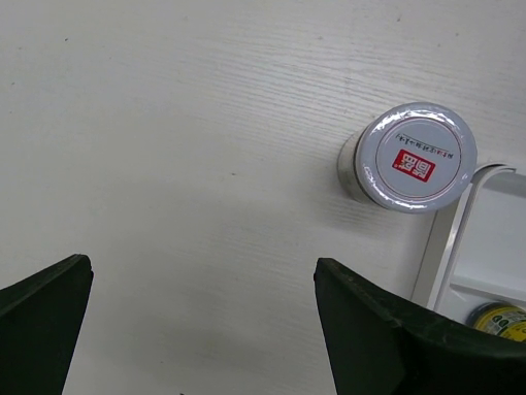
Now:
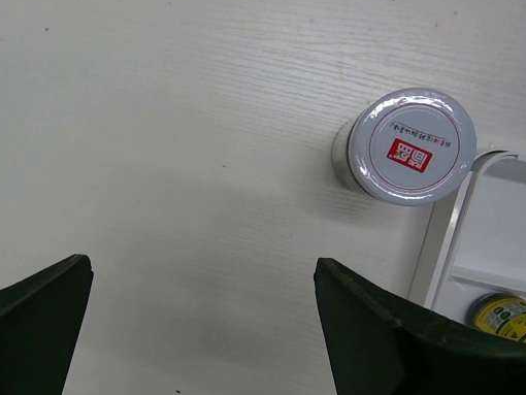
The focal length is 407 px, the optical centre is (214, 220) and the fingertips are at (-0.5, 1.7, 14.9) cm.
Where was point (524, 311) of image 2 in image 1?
[522, 319]
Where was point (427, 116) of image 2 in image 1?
[431, 128]
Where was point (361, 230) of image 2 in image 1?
[365, 239]
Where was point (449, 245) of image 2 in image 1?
[449, 254]
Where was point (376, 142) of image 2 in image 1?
[383, 153]
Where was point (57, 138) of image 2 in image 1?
[68, 146]
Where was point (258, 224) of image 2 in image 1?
[264, 231]
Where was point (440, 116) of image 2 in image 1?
[443, 129]
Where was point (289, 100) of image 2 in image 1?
[297, 112]
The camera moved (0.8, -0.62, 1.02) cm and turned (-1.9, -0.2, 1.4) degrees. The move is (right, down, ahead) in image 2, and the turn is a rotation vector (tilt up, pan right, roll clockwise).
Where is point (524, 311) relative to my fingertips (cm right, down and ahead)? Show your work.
Same point in image 1: (522, 319)
Lens distortion: too large to triangulate
Estimated depth ~ 25.3 cm
Right of the camera ~ 19.6 cm
Down from the camera ~ 5.8 cm
Offset = (right, down, depth) - fingertips = (19.6, 5.8, 25.3) - (-0.5, 1.7, 14.9) = (20.1, 4.1, 10.4) cm
Would closing now pinch that exact spot? no
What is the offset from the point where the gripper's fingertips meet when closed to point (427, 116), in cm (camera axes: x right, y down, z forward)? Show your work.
Same point in image 1: (431, 128)
Lens distortion: small
With the camera's turn undone = (431, 128) rotated by (1.9, 0.2, -1.4) degrees = (432, 108)
Disparity in y = 108 - 116 = -8 px, too small to triangulate
Estimated depth ~ 20.4 cm
Right of the camera ~ 10.8 cm
Down from the camera ~ -5.3 cm
Offset = (right, down, depth) - fingertips = (10.8, -5.3, 20.4) - (-0.5, 1.7, 14.9) = (11.3, -7.0, 5.5) cm
Would closing now pinch that exact spot? no
